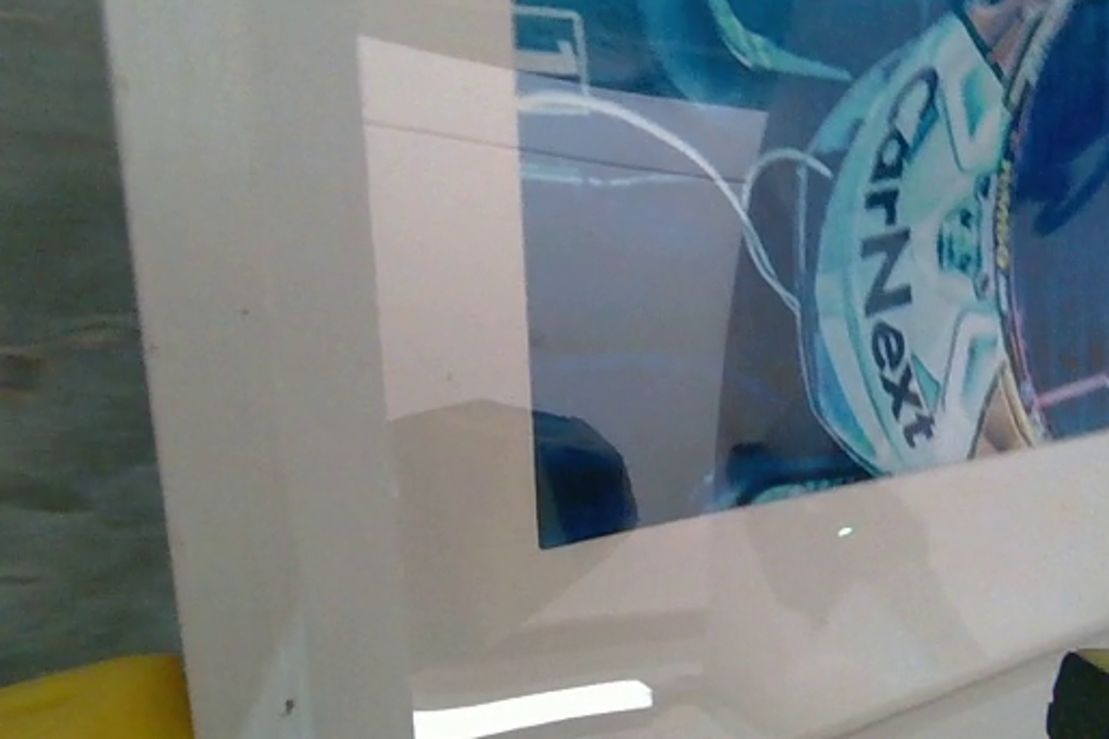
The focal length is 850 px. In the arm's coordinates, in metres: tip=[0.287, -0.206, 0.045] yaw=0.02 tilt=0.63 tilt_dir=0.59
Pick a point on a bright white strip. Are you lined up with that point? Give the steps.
Bright white strip: at (442, 727)
Spot straight below the gripper: (511, 599)
Gap right in the picture ~ -0.011 m
Gap up in the picture ~ -0.016 m
Picture right, in the arm's axes = (cos(yaw), sin(yaw)) = (cos(0.02), sin(0.02)) = (1.000, 0.020)
Picture up, in the arm's axes = (-sin(yaw), cos(yaw)) = (-0.020, 1.000)
Move = gap right * picture right + gap up * picture up = -0.011 * (1.000, 0.020) + (-0.016) * (-0.020, 1.000) = (-0.011, -0.016) m
Target = tip + move = (0.287, -0.206) + (-0.011, -0.016) = (0.276, -0.222) m
Length of the move = sqrt((-0.011)**2 + (-0.016)**2) = 0.019 m
Lined up (within 0.02 m)? 0.019 < 0.02, so yes
